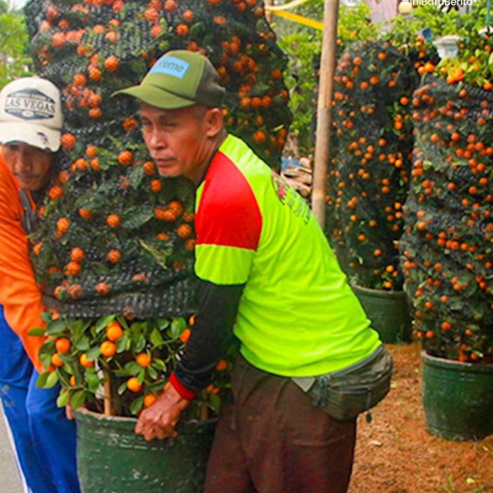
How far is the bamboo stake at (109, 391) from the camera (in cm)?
259.0
